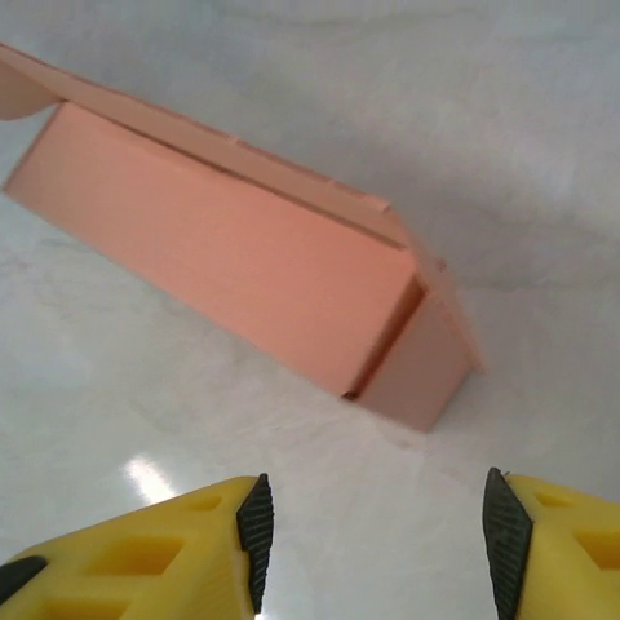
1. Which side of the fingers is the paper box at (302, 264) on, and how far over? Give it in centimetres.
1.9 cm left.
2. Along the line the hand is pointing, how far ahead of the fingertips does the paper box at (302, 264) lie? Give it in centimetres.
About 5.4 cm.
